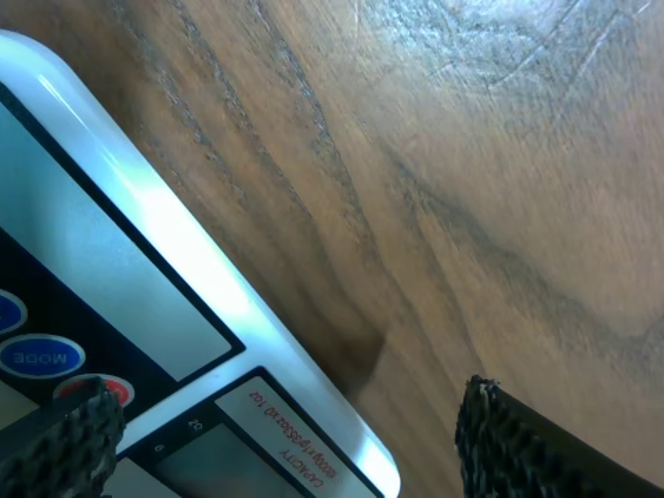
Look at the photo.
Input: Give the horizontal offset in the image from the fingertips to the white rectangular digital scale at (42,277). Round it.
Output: 4 cm to the left
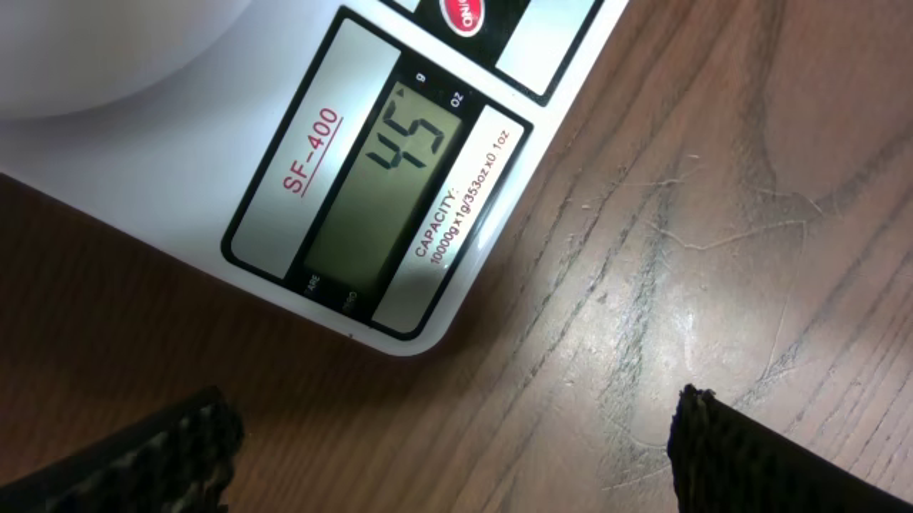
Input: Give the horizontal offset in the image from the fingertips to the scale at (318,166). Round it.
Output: 3 cm to the left
